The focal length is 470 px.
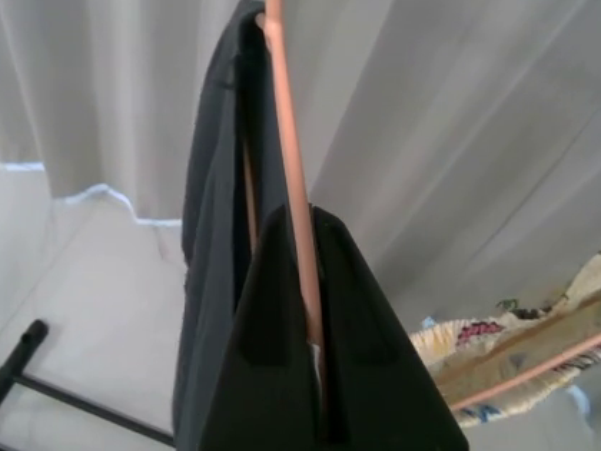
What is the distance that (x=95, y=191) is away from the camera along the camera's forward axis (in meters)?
1.30

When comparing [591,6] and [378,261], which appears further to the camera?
[378,261]

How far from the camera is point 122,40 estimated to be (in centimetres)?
89.0

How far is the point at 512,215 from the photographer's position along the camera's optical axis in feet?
2.82

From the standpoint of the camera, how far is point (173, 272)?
1.24m

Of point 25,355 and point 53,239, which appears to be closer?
point 25,355

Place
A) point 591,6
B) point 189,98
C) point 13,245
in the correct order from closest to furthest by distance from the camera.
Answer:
point 591,6 < point 189,98 < point 13,245

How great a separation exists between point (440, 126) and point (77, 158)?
0.92m

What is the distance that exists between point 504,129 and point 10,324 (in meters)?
1.13

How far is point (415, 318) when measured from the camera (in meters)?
1.22

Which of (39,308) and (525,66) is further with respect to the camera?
(39,308)

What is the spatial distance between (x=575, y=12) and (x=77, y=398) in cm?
114.6

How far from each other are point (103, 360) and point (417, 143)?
85.7cm

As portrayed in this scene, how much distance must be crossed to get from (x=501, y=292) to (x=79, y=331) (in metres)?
1.01

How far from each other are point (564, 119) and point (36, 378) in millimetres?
1153

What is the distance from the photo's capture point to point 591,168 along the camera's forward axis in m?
0.76

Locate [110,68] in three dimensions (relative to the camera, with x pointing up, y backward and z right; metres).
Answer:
(0.342, -0.967, -0.412)

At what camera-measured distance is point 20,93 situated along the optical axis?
1080 millimetres

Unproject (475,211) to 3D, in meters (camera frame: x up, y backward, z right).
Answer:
(0.026, -0.886, 0.325)

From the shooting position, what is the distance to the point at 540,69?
0.67 meters

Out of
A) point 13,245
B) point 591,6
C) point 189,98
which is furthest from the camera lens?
point 13,245

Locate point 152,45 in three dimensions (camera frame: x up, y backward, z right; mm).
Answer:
(342, -852, -281)

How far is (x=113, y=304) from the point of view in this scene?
1147mm
